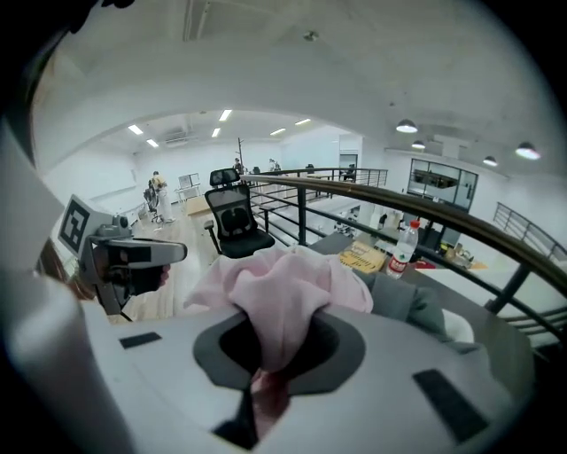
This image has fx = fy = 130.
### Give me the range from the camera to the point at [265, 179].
1.432m

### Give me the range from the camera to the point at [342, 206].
3.814m

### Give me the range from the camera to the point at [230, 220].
1.480m

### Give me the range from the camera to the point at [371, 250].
0.524m

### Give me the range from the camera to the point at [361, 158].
4.292m

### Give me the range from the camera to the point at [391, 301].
0.137m

